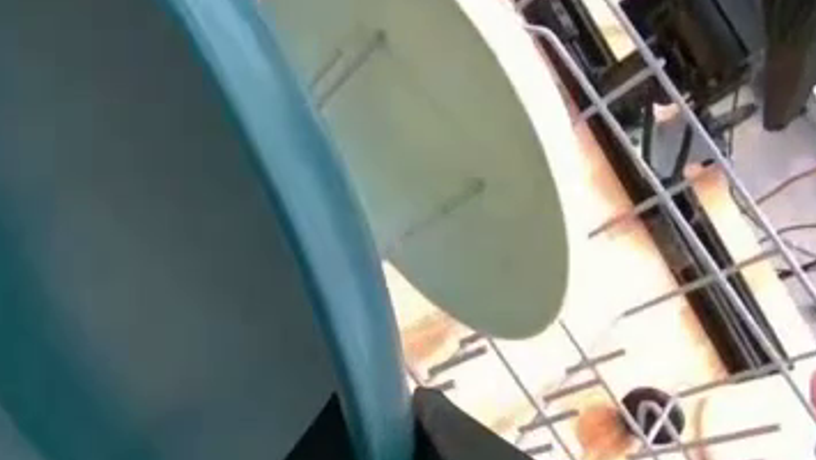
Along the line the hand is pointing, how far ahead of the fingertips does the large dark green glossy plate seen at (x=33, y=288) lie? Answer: 59 mm.
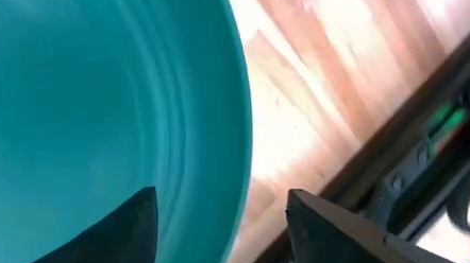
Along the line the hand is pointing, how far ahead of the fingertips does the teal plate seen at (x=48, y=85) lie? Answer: 33 mm.
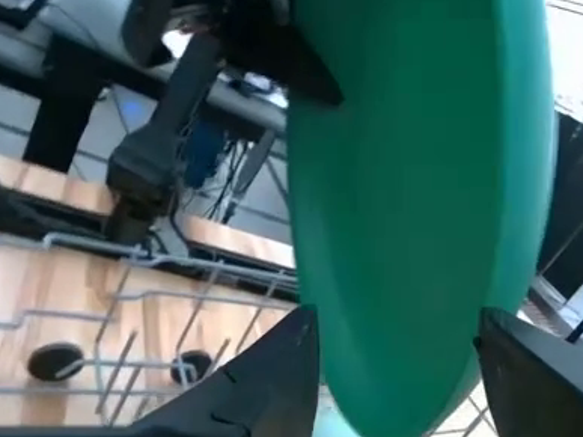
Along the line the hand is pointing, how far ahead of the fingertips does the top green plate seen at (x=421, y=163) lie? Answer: 123 mm.
